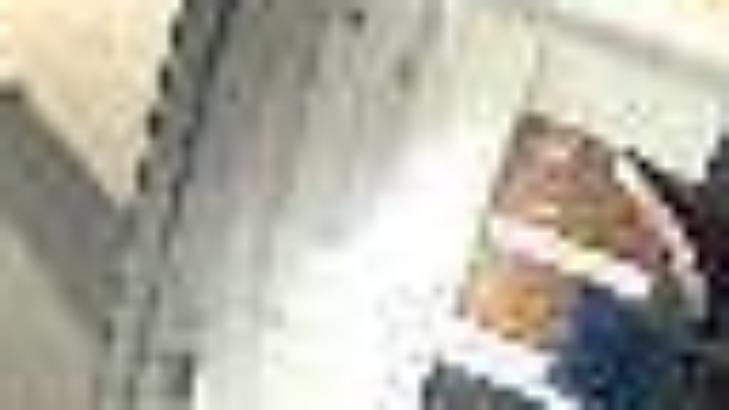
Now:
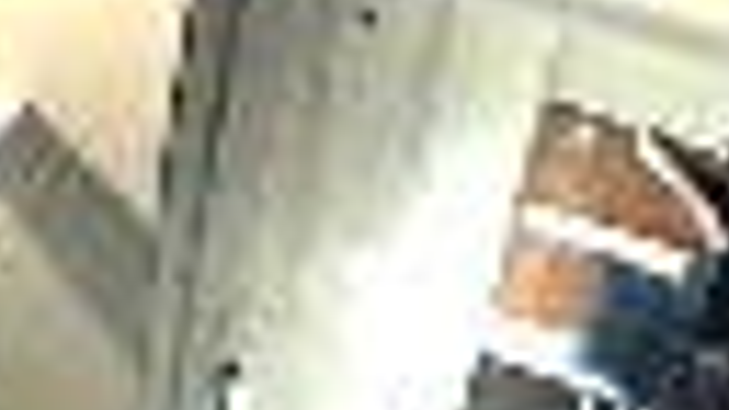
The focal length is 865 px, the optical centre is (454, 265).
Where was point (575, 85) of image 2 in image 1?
[553, 99]
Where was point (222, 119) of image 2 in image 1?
[204, 109]
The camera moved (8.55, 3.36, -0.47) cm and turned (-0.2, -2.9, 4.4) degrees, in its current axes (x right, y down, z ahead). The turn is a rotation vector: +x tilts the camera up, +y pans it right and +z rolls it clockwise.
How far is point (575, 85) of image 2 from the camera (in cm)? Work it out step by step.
Same point in image 1: (553, 99)
Lens distortion: small
Without the rotation = (553, 99) rotated by (0.2, 2.9, -4.4) degrees = (584, 86)
Disparity in x = 584 − 575 = 9 px, too small to triangulate
Depth ≈ 645.8 cm
